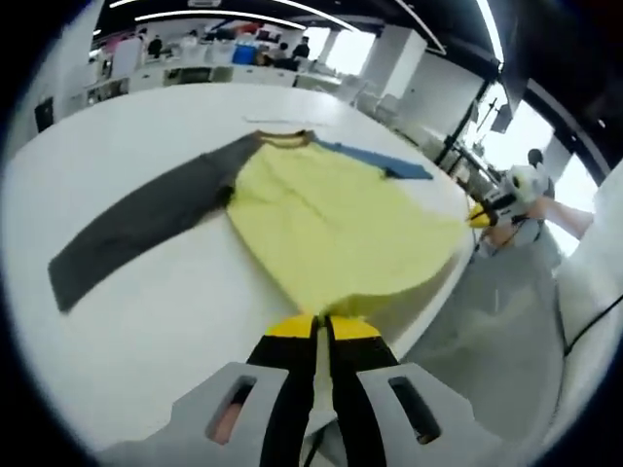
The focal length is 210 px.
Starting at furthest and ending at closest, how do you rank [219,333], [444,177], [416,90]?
1. [416,90]
2. [444,177]
3. [219,333]

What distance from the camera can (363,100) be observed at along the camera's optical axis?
3005mm

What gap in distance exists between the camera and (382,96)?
11.346ft

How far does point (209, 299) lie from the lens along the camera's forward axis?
165 mm

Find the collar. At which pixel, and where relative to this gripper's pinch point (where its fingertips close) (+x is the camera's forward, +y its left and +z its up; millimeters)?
(288,139), offset (306, 67, 250)

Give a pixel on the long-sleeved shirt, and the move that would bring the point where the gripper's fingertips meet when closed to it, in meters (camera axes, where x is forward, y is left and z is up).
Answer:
(331,229), offset (0.149, -0.018, 0.049)

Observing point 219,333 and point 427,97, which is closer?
point 219,333

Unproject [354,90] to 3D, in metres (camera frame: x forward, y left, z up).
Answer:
(2.193, -0.447, 1.756)

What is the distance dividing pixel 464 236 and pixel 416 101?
5.086 metres

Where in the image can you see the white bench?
(127, 321)

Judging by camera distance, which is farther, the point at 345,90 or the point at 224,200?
the point at 345,90

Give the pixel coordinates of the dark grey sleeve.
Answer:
(136, 229)

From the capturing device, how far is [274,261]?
213 mm

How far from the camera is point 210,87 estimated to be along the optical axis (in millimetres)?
659

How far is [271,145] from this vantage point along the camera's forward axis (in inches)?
15.28

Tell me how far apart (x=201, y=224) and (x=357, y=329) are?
0.687 feet

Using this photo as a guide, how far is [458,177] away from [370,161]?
214.1cm

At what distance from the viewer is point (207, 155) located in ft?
1.012

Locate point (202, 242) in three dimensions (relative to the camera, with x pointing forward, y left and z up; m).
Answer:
(0.202, 0.129, -0.016)

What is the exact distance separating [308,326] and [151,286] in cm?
16.6

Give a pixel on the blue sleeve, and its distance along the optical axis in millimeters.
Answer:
[375, 161], 517 millimeters

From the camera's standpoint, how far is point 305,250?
233 mm
